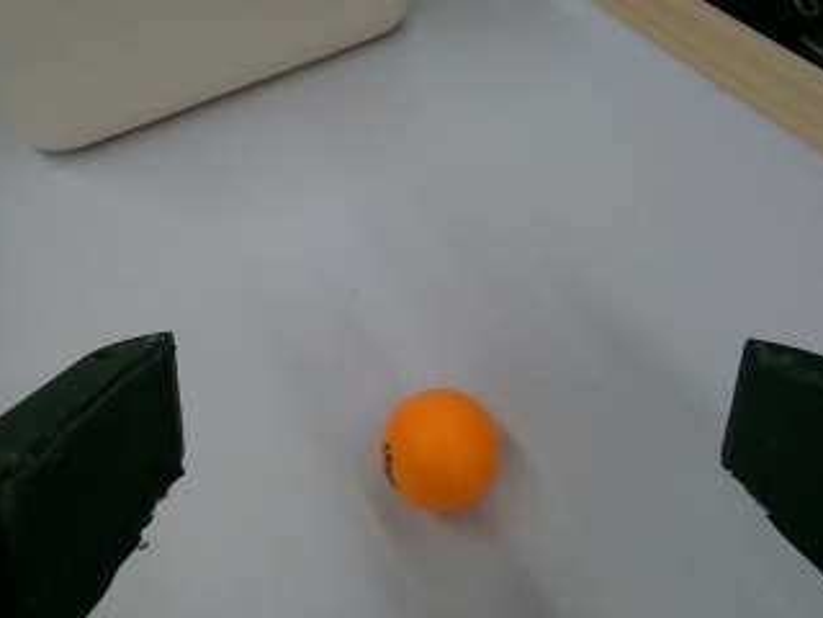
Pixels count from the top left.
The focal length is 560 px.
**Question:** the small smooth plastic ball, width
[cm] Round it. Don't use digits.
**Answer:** Four centimetres.

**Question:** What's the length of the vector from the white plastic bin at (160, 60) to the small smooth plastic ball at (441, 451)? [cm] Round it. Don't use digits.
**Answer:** Twenty-three centimetres.

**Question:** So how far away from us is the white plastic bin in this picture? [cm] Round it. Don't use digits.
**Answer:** Twenty-seven centimetres.

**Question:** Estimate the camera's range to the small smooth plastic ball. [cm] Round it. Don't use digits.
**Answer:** Seventeen centimetres.

